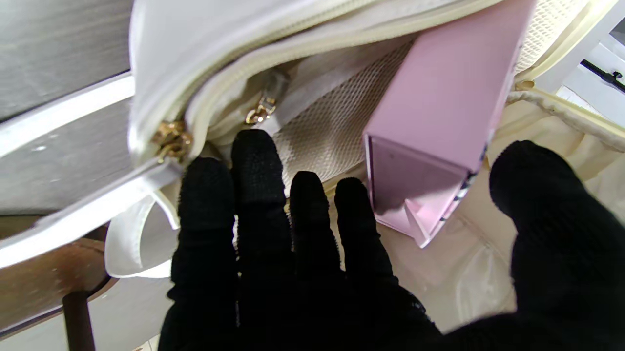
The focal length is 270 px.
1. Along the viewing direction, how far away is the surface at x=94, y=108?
12.4cm
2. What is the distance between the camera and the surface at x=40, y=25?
9.3cm
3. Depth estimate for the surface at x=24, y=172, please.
12.7cm
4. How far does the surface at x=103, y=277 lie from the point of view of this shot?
20.6cm
